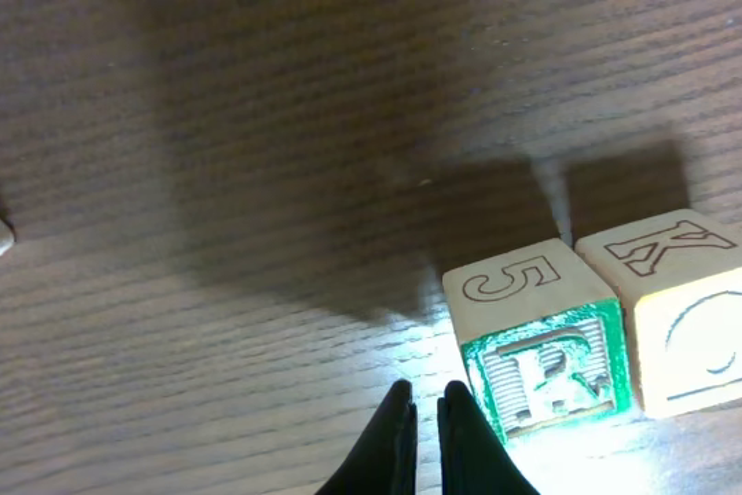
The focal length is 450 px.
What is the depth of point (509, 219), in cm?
10.4
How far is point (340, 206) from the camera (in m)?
0.101
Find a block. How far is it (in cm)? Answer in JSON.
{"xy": [702, 282], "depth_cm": 7.9}
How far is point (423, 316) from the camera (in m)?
0.112
